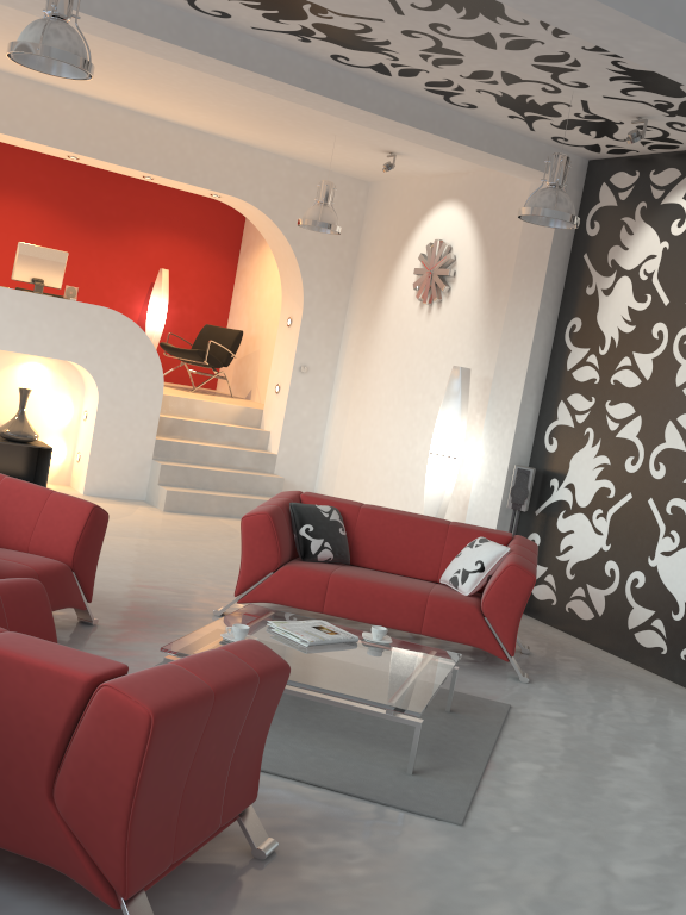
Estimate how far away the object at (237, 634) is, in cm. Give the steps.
Endpoints: (221, 635), (249, 629)
Actual span ~ 12.9 cm
Apparent span = sqrt((249 - 221)**2 + (635 - 629)**2) = 29 px
Focal length ~ 1060 px
Distance = focal length * actual span / apparent span = 1060 * 12.9 / 29 = 471.5 cm
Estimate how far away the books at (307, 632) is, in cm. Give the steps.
Endpoints: (267, 623), (357, 642)
Actual span ~ 45.1 cm
Apparent span = sqrt((357 - 267)**2 + (642 - 623)**2) = 92 px
Distance = focal length * actual span / apparent span = 1060 * 45.1 / 92 = 519.6 cm
